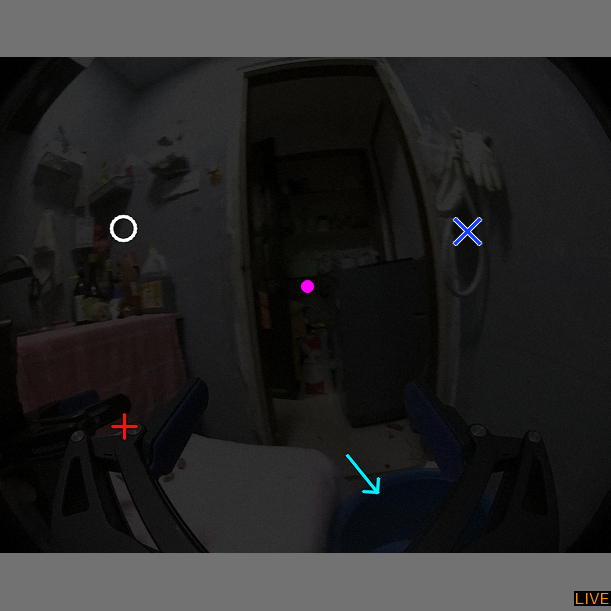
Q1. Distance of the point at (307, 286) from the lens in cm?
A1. 175.3 cm.

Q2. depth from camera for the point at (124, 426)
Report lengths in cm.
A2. 41.1 cm.

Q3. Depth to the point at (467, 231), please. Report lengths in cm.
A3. 63.1 cm.

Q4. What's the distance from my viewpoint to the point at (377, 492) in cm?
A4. 31.5 cm.

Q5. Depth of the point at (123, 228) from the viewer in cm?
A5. 77.6 cm.

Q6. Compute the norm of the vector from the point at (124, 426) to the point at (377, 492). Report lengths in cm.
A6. 59.4 cm.

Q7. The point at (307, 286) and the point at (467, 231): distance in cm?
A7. 124.5 cm.

